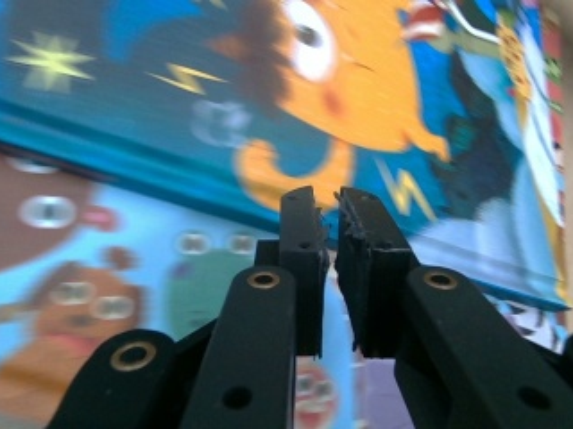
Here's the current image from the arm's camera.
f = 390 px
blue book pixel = (178, 88)
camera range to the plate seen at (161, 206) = not found
